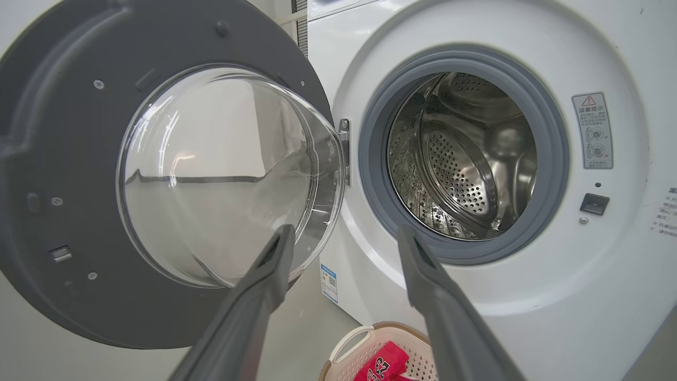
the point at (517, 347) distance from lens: 36.9 centimetres
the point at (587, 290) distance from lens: 28.9 centimetres
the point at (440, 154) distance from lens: 75.6 centimetres
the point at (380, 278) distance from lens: 55.6 centimetres
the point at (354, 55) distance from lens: 44.6 centimetres
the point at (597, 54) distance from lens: 24.0 centimetres
